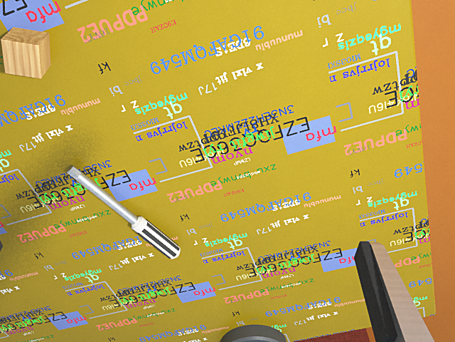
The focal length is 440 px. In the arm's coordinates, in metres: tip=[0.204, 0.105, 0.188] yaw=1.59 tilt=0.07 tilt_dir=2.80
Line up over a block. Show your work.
Block: pixel (26, 53)
Where the gripper would land: above the picture
Offset right in the picture: about -0.127 m
Offset up in the picture: about -0.048 m
Picture right, in the arm's axes = (cos(yaw), sin(yaw)) = (cos(1.59), sin(1.59)) = (-0.019, 1.000)
Picture up, in the arm's axes = (-sin(yaw), cos(yaw)) = (-1.000, -0.019)
Move = offset right * picture right + offset up * picture up = -0.127 * (-0.019, 1.000) + (-0.048) * (-1.000, -0.019) = (0.050, -0.126) m
Goal = tip + move = (0.204, 0.105) + (0.050, -0.126) = (0.254, -0.021) m
Distance to move = sqrt(0.050^2 + (-0.126)^2) = 0.136 m
Lined up already (within 0.02 m)? 0.136 >= 0.02, so no
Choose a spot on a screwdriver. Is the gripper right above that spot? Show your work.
Screwdriver: pixel (135, 221)
Where the gripper would land: above the picture
Offset right in the picture: about -0.065 m
Offset up in the picture: about -0.229 m
Picture right, in the arm's axes = (cos(yaw), sin(yaw)) = (cos(1.59), sin(1.59)) = (-0.019, 1.000)
Picture up, in the arm's axes = (-sin(yaw), cos(yaw)) = (-1.000, -0.019)
Move = offset right * picture right + offset up * picture up = -0.065 * (-0.019, 1.000) + (-0.229) * (-1.000, -0.019) = (0.230, -0.061) m
Goal = tip + move = (0.204, 0.105) + (0.230, -0.061) = (0.434, 0.044) m
Distance to move = sqrt(0.230^2 + (-0.061)^2) = 0.238 m
Lined up (within 0.02 m)? 0.238 >= 0.02, so no
